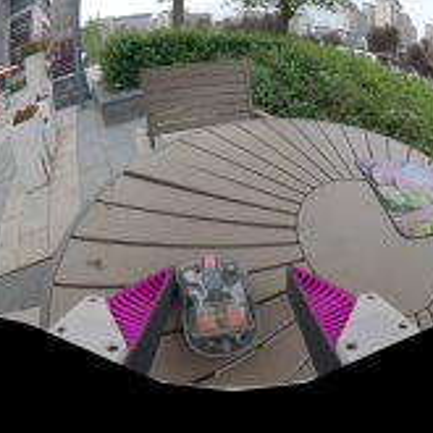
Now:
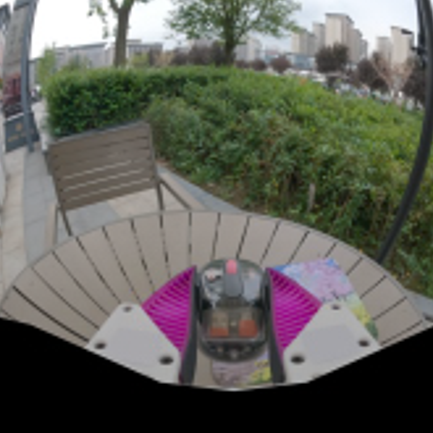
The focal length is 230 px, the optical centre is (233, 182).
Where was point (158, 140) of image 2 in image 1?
hidden
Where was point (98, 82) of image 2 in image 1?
[161, 40]
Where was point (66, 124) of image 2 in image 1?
[126, 79]
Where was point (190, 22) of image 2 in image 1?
out of view
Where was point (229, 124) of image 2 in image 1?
[297, 85]
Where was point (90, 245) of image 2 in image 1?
[228, 134]
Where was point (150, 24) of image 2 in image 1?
out of view
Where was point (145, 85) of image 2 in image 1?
[208, 45]
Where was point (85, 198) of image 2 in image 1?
[178, 123]
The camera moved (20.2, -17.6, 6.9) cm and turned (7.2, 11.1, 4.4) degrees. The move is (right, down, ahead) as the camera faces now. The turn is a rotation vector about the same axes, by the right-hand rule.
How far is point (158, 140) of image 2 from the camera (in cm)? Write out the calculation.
Match in image 1: hidden, so can't triangulate
Depth ≈ 274.6 cm
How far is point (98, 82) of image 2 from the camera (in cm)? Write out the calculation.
Match in image 1: (161, 40)
Lens distortion: too large to triangulate
Depth ≈ 258.7 cm
